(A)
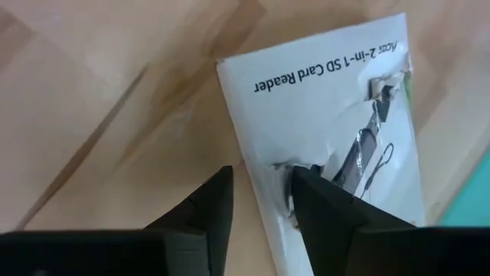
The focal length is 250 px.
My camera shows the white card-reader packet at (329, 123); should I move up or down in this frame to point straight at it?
up

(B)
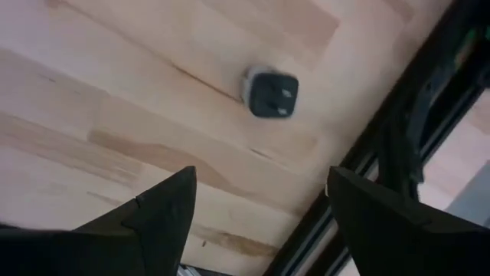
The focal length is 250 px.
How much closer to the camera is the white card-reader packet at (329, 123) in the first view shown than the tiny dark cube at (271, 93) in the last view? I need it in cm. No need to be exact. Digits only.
8

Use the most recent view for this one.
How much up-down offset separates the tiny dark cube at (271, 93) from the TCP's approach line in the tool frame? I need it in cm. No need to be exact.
up: 2

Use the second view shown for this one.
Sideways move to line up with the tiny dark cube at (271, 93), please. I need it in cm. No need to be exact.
right: 1

